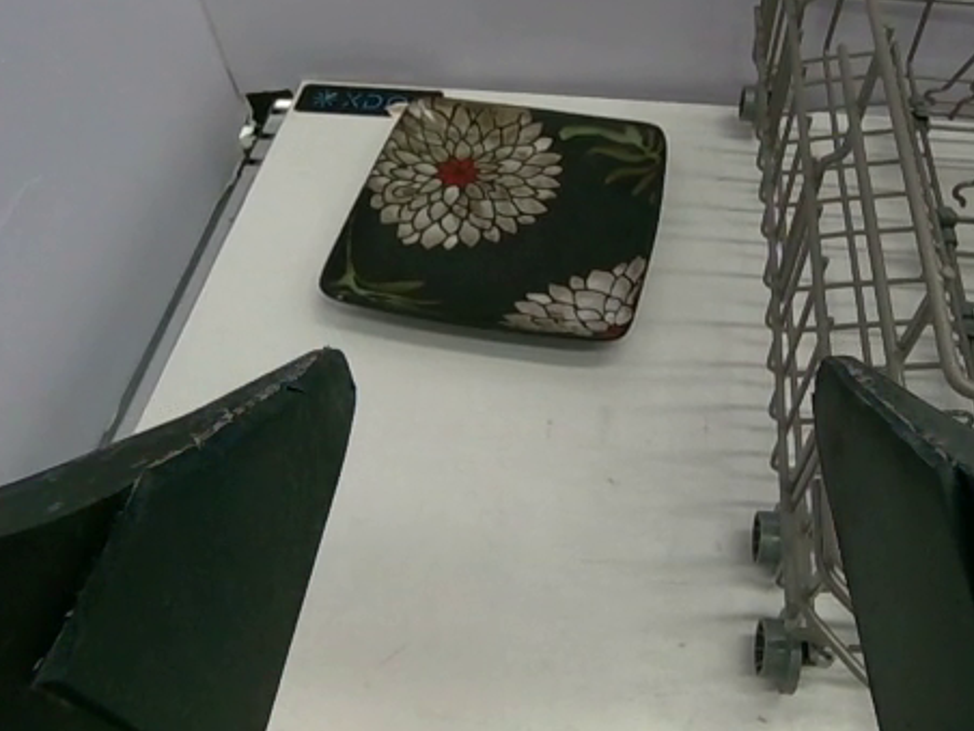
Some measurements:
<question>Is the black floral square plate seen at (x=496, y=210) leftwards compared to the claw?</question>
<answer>Yep</answer>
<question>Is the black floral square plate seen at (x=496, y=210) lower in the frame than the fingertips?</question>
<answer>Nope</answer>
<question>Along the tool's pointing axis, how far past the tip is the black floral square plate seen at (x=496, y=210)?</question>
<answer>Approx. 31.0 cm</answer>
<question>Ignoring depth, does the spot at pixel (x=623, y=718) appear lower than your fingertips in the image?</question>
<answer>Yep</answer>
